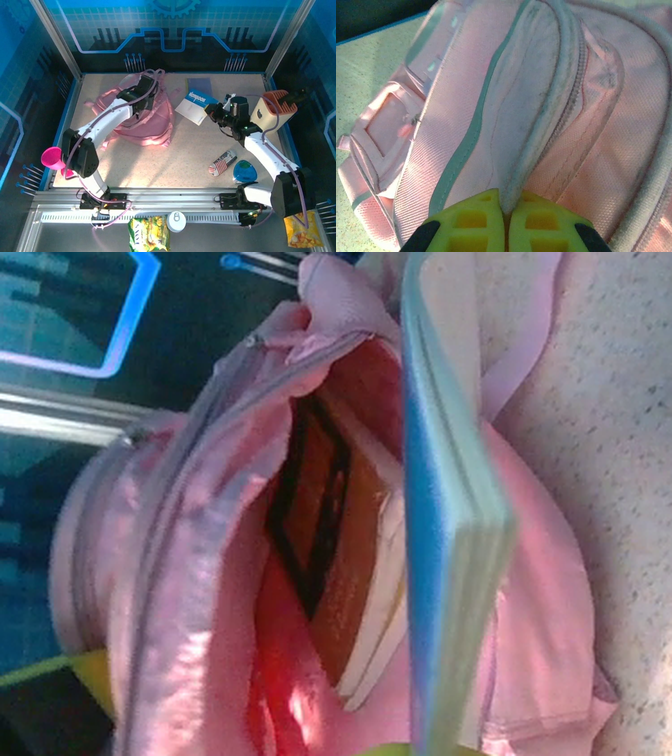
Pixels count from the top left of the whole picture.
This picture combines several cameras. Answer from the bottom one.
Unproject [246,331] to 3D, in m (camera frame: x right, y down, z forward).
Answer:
(-0.091, -0.178, 0.744)

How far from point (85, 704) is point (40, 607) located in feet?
1.750

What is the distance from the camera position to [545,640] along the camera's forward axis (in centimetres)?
29.3

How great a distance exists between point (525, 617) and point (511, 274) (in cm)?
21.7

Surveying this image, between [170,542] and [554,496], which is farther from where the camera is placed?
[554,496]

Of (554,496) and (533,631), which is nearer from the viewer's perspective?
(533,631)

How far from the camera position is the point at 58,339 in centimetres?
75.7

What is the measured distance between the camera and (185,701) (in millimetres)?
281

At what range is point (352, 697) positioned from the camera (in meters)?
0.339

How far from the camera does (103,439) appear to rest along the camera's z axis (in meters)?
0.874

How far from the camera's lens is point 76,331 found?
29.40 inches

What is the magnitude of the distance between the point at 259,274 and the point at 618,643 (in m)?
0.493

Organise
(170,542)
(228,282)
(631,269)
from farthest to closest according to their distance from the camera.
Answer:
(228,282) → (631,269) → (170,542)

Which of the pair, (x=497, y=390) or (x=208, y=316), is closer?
(x=497, y=390)

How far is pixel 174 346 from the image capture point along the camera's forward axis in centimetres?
77.1

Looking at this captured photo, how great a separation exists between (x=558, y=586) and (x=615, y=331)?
0.129 m

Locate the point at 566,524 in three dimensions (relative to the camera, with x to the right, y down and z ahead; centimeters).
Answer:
(10.7, 0.9, 31.4)

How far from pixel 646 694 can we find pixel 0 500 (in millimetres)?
738

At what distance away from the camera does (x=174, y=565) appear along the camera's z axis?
278mm

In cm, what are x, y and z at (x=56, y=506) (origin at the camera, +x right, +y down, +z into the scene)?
(-31.9, 0.3, 84.3)

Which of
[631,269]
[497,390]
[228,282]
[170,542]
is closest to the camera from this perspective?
[170,542]

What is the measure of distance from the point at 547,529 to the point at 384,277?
31.6 centimetres

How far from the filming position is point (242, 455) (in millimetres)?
281
